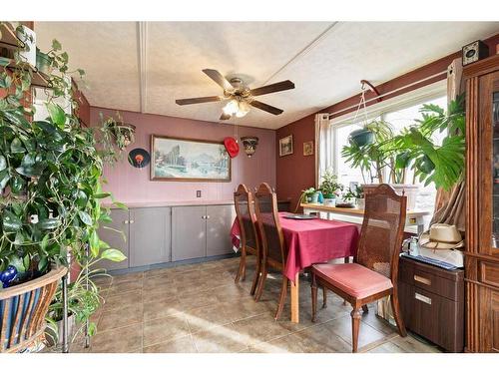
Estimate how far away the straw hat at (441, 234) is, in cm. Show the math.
Edge pixels: (419, 237), (461, 236)
Real size ~ 31.2 cm
Size in the image = sqrt((461 - 419)**2 + (237 - 236)**2) = 42 px
Focal length ~ 220 px
Depth = focal length * real size / size in the image = 220 * 31.2 / 42 = 163.4 cm
